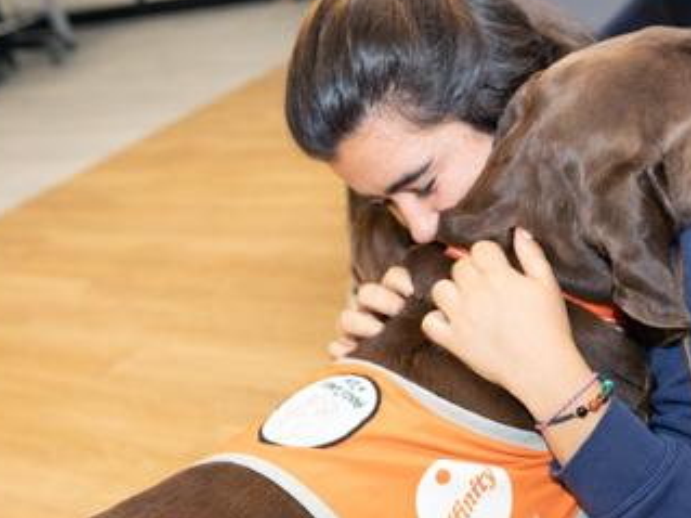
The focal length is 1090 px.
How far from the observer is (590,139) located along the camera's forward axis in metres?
1.14

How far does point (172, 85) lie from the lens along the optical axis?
6412mm

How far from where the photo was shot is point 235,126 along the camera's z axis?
206 inches

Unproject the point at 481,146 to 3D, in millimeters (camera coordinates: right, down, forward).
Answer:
(180, -148, 1440)

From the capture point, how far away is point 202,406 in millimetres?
2911

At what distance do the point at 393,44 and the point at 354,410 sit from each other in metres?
0.50

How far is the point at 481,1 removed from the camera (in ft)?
4.92

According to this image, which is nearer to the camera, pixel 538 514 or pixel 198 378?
pixel 538 514

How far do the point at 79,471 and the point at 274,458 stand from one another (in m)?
1.77

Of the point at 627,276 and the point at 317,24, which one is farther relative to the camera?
the point at 317,24

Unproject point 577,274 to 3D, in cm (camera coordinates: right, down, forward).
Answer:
(25, 2, 118)

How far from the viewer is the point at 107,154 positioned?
5.45 metres

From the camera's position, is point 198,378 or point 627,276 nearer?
point 627,276

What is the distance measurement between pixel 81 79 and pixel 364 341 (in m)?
6.25

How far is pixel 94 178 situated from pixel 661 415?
427 centimetres

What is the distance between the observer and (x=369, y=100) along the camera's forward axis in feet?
4.67

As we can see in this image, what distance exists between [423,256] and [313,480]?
336 mm

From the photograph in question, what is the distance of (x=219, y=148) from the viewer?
4985 millimetres

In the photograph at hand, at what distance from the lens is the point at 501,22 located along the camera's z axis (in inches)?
58.6

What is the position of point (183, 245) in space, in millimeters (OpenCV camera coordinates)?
(-585, -45, 4038)

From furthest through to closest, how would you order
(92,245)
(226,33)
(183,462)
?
(226,33), (92,245), (183,462)

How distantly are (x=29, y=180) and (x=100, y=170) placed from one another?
0.40m

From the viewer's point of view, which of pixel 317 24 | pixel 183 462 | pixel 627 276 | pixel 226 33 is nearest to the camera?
pixel 627 276
